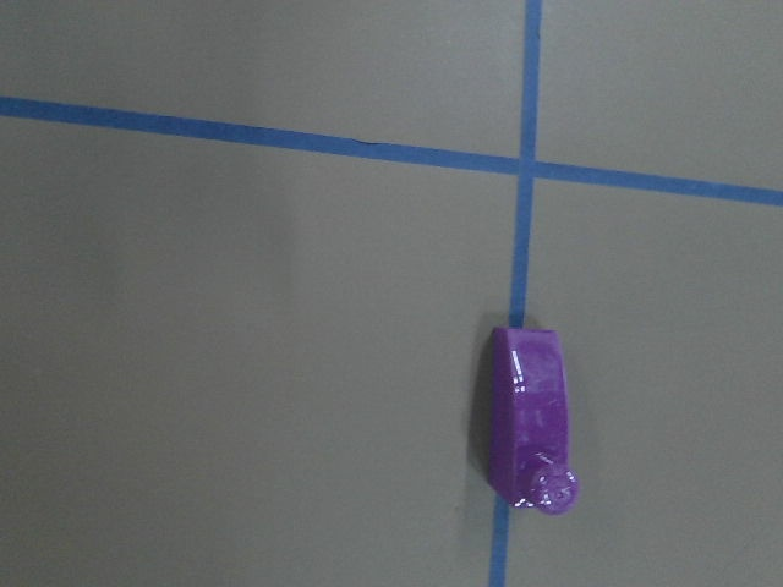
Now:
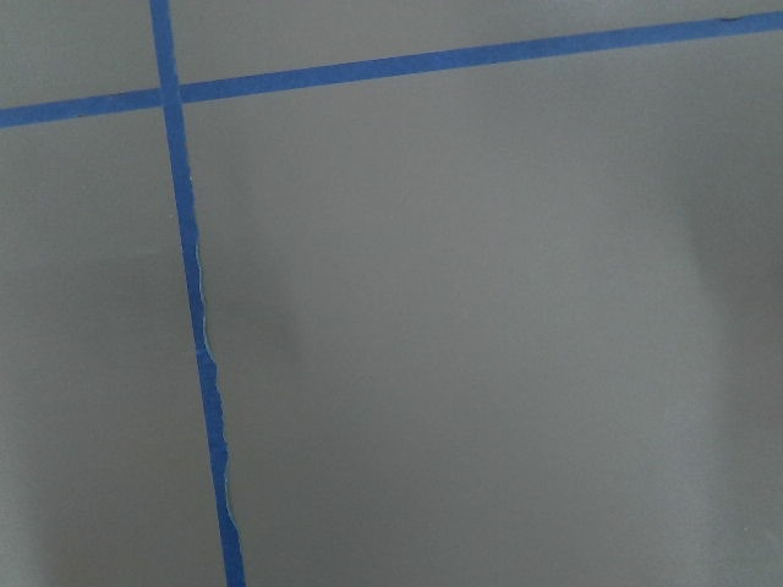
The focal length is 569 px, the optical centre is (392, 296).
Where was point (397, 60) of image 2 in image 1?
[21, 101]
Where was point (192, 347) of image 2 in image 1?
out of view
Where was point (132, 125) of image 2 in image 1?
out of view
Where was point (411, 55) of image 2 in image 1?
[37, 100]
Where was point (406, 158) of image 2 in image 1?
[8, 201]
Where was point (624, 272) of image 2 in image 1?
[210, 359]
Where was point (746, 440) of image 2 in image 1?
[297, 543]
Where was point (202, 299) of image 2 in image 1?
out of view
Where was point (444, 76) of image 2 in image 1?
[67, 129]
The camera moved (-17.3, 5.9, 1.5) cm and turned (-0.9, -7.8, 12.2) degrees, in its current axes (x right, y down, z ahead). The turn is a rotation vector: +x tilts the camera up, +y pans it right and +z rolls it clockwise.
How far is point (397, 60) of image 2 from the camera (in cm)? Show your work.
In image 1: (21, 101)
Lens distortion: small
Without the rotation = (21, 101) rotated by (0.9, 7.8, -12.2) degrees = (91, 176)
Disparity in x = 91 - 397 = -306 px
Pixels from centre = 91 - 392 = -301 px
Depth = (focal length * move right - pixels from centre * move ahead) / disparity = (569 * (-17.3) - (-301) * 1.5) / (-306) = (-9843.7 - (-451.5)) / (-306) = -9392.2 / (-306) = 30.7 cm
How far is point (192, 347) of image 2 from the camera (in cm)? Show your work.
In image 1: out of view, so can't triangulate
Depth ~ 30.5 cm
